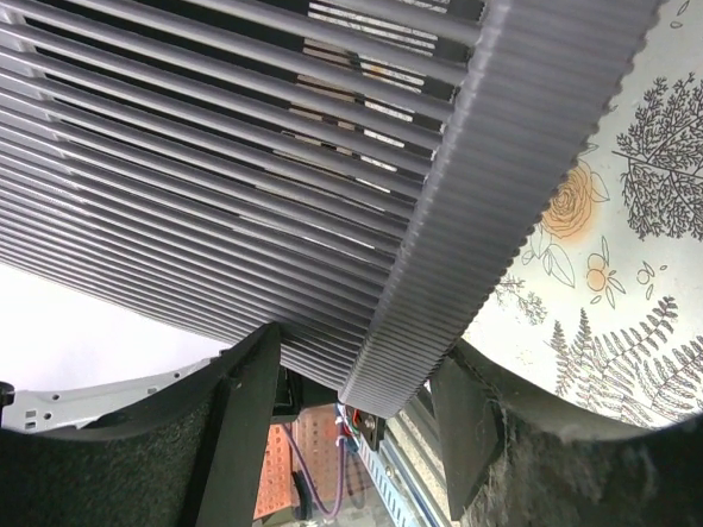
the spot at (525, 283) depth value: 10 inches
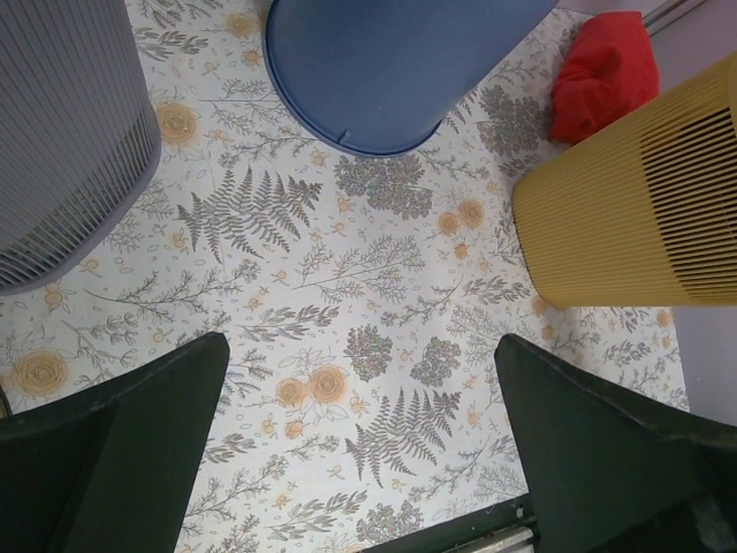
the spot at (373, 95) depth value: 17 inches
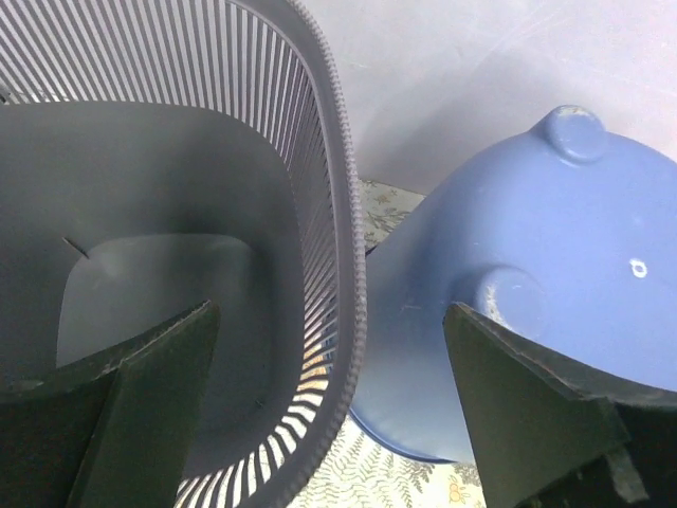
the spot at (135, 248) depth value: 17 inches
